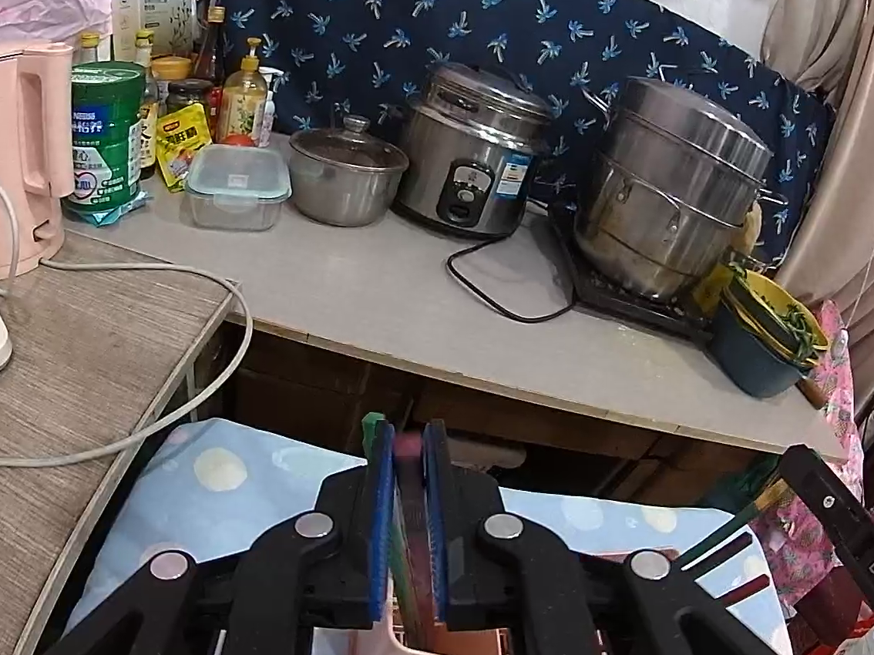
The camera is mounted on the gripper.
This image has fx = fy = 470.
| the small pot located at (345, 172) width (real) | 6.8 inches |
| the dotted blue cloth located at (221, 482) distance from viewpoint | 14.3 inches |
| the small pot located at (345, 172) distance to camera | 25.9 inches |
